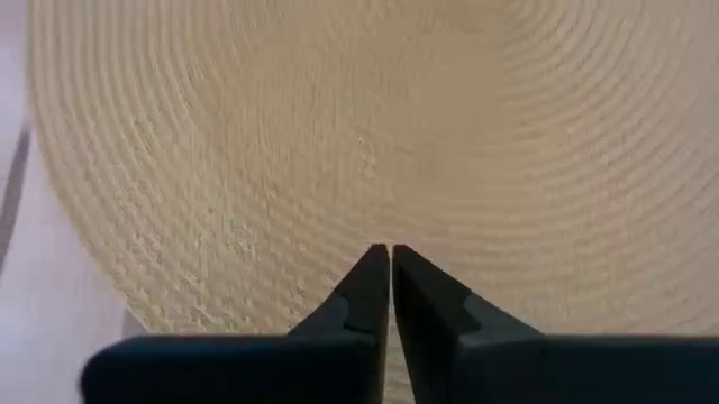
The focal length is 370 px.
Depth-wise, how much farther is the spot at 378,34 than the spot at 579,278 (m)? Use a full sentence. The additional distance from the camera to the spot at 378,34, beyond the spot at 579,278, is 0.022 m.
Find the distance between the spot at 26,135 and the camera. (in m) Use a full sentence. Along the camera's viewing axis, the spot at 26,135 is 0.143 m out.
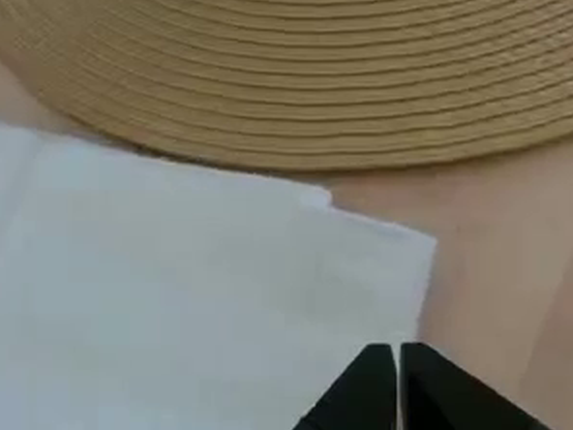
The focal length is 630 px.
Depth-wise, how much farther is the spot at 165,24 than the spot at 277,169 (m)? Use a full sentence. The additional distance from the camera to the spot at 165,24, beyond the spot at 277,169, is 0.029 m.
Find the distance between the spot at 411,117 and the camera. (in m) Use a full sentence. Along the camera's viewing axis, the spot at 411,117 is 0.177 m out.
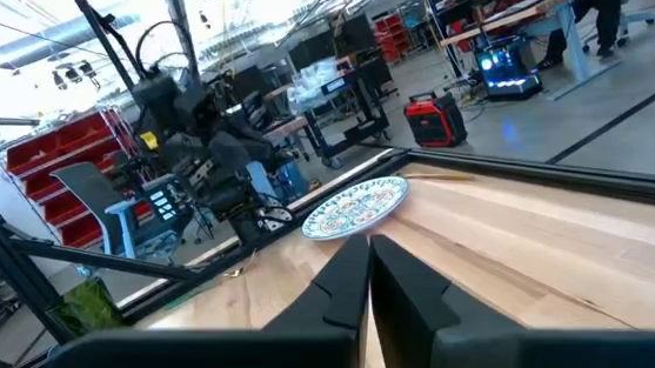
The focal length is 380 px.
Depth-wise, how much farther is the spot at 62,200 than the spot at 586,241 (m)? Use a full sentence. The additional distance from the camera to the spot at 62,200, beyond the spot at 586,241, is 3.397 m.
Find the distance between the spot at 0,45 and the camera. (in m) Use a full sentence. Along the camera's viewing axis, the spot at 0,45 is 3.852 m out.
